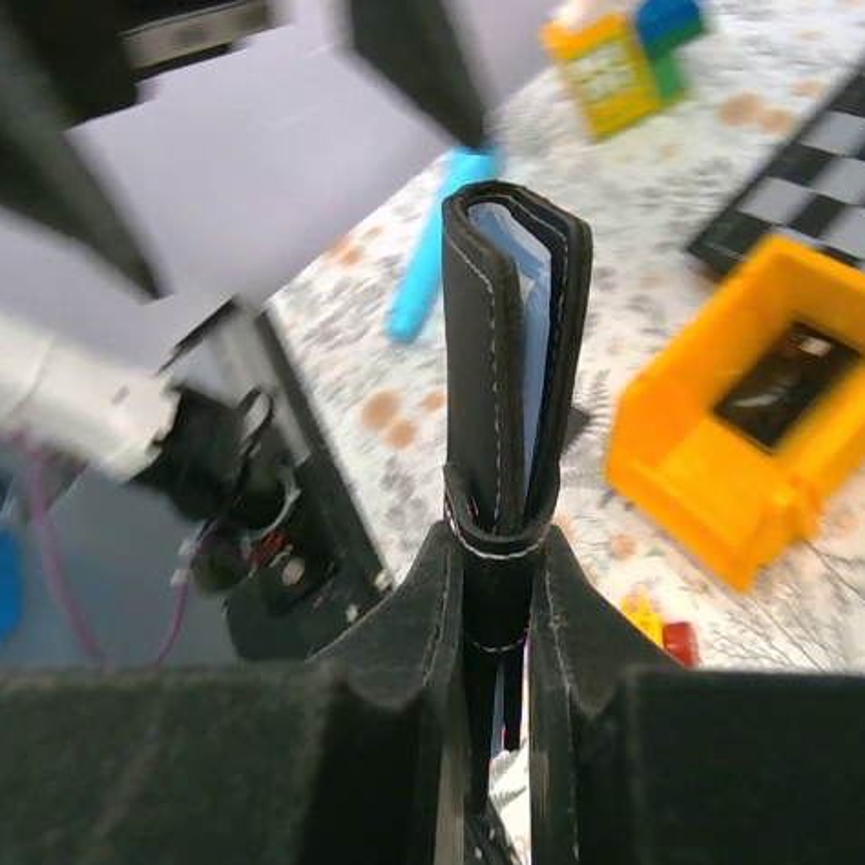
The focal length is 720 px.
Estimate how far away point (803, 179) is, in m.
0.520
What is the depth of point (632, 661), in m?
0.080
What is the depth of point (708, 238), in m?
0.535
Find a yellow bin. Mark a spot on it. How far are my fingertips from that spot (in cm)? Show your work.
Where the fingertips would meet: at (503, 540), depth ≈ 14.9 cm
Yellow bin: at (730, 497), depth ≈ 45.3 cm
Forward = object depth - fingertip depth = 45.3 - 14.9 = 30.4 cm
Right of the fingertips ≈ 14.1 cm
Down from the fingertips ≈ 1.3 cm
Distance = sqrt(forward^2 + right^2 + down^2) = sqrt(30.4^2 + 14.1^2 + 1.3^2) = 33.5 cm
